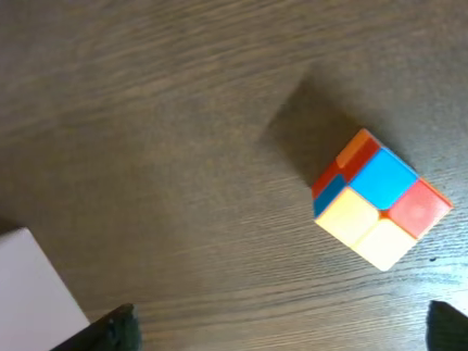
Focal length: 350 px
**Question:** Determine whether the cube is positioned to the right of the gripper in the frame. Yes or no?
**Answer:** Yes.

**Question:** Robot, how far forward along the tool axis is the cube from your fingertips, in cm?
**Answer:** 8.5

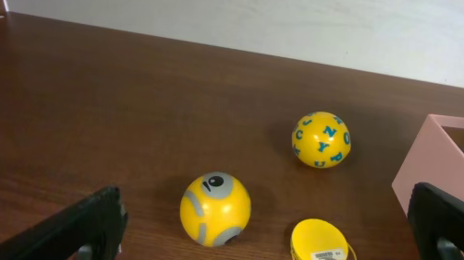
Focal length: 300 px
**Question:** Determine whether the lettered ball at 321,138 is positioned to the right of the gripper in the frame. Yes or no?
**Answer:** Yes.

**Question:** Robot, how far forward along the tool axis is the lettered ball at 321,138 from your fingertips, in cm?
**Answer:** 19.5

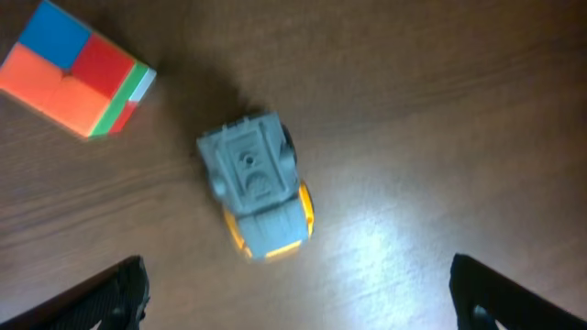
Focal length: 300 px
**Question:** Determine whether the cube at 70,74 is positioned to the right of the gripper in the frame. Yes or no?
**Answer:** No.

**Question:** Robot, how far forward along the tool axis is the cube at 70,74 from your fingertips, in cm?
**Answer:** 8.7

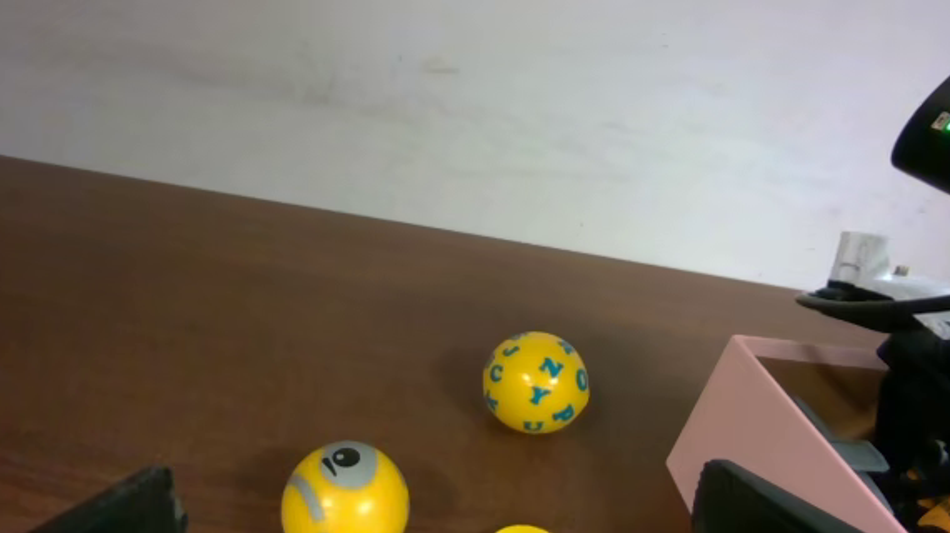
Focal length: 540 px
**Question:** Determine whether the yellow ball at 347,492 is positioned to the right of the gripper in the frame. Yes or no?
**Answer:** No.

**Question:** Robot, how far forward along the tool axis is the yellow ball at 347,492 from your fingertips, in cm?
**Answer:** 9.8

